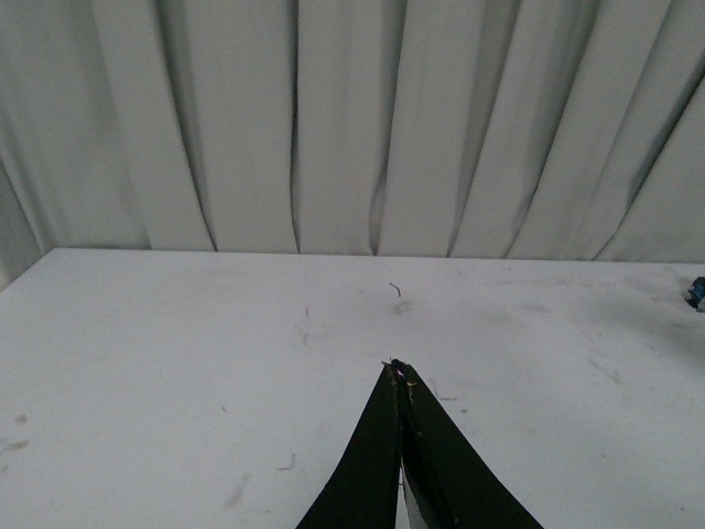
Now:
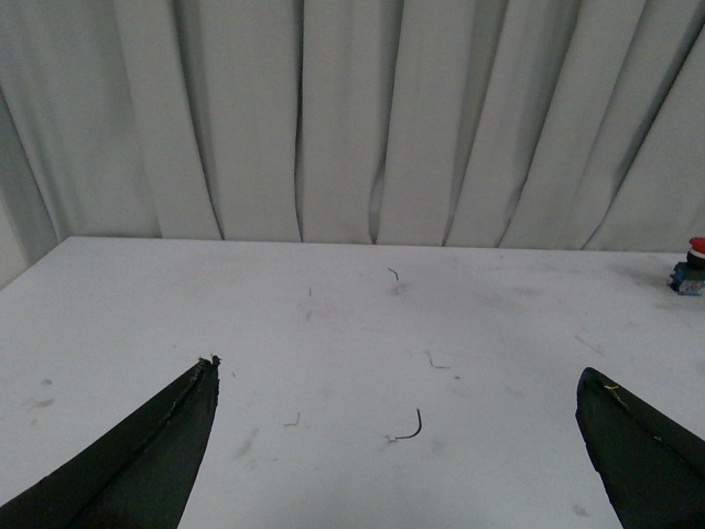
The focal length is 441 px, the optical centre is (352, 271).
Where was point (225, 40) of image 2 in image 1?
[213, 41]
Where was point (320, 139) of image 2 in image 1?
[316, 147]
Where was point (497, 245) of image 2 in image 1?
[504, 256]
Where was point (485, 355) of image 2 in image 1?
[493, 384]
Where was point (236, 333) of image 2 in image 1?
[227, 359]
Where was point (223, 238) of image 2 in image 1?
[215, 249]
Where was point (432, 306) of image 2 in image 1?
[436, 327]
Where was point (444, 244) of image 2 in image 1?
[448, 255]
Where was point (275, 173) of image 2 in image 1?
[270, 182]
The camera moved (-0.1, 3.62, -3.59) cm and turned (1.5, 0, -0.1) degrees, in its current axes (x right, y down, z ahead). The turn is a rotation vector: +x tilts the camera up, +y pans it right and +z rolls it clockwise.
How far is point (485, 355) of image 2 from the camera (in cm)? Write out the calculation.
Match in image 1: (493, 384)
Lens distortion: small
Corrected for the turn = (493, 384) rotated by (-1.5, 0, 0.1) degrees = (494, 397)
Disparity in y = 397 - 355 = 42 px
Pixels from centre = 397 - 271 = 126 px
Depth = (focal length * move down - pixels from centre * move ahead) / disparity = (441 * 3.62 - 126 * (-3.59)) / 42 = (1596.42 - (-452.34)) / 42 = 2048.76 / 42 = 48.8 cm
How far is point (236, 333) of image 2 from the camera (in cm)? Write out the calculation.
Match in image 1: (227, 359)
Lens distortion: small
Corrected for the turn = (227, 359) rotated by (-1.5, 0, 0.1) degrees = (226, 371)
Disparity in y = 371 - 333 = 38 px
Pixels from centre = 371 - 271 = 100 px
Depth = (focal length * move down - pixels from centre * move ahead) / disparity = (441 * 3.62 - 100 * (-3.59)) / 38 = (1596.42 - (-359)) / 38 = 1955.42 / 38 = 51.5 cm
